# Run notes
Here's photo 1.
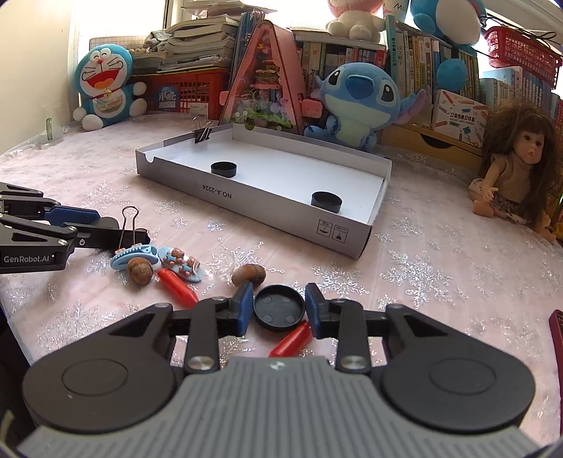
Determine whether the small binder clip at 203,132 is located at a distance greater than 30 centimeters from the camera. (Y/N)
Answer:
Y
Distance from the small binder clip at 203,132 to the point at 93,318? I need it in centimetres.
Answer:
34.6 centimeters
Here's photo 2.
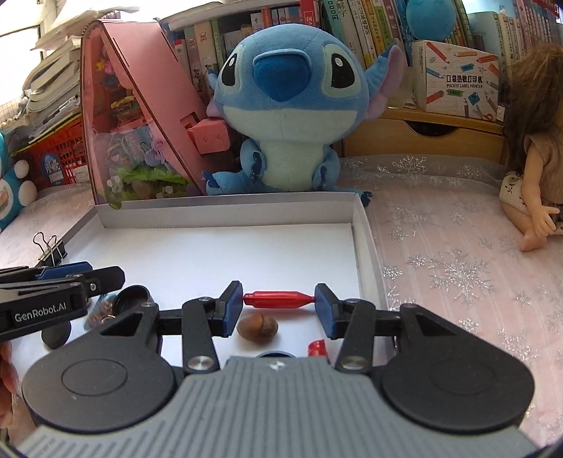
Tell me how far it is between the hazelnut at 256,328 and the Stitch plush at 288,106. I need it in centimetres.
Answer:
16.6 centimeters
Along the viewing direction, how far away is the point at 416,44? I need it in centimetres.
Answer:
25.1 centimeters
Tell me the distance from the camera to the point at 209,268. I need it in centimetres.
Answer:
20.8 centimeters
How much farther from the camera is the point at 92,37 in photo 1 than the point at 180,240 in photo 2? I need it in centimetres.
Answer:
24.8 centimeters
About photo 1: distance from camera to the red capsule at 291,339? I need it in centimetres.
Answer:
14.5 centimeters
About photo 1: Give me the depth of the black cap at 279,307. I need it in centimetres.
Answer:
15.2 centimeters
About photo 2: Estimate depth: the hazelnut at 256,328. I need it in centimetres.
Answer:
14.8 centimeters
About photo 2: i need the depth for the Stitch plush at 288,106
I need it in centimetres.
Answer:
19.7 centimeters
